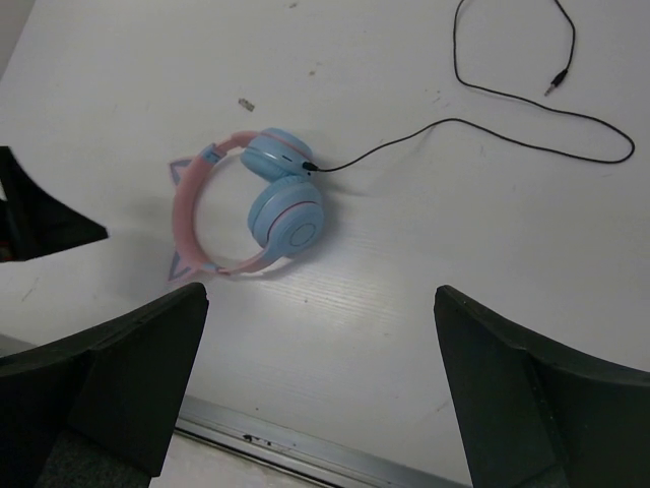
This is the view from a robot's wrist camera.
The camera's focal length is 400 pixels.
[INFO] farther one between point <306, 375> and point <575, 340>: Point <306, 375>.
[INFO] point <575, 340> to point <635, 220> dist: 0.13 m.
[INFO] depth of point <256, 388>: 0.45 m.
